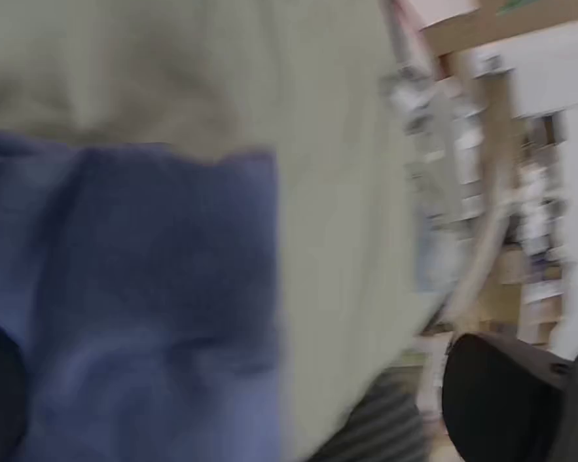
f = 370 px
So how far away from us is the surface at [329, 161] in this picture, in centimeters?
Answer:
Estimated at 30.9 centimeters.
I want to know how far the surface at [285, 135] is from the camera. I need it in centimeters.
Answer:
Roughly 25.0 centimeters.
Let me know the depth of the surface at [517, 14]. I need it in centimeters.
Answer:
Roughly 69.8 centimeters.
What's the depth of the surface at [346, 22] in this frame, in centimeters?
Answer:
Its depth is about 37.4 centimeters.
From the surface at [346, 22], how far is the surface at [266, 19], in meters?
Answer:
It comes to 0.183 meters.
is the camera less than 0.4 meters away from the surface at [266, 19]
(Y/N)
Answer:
Y
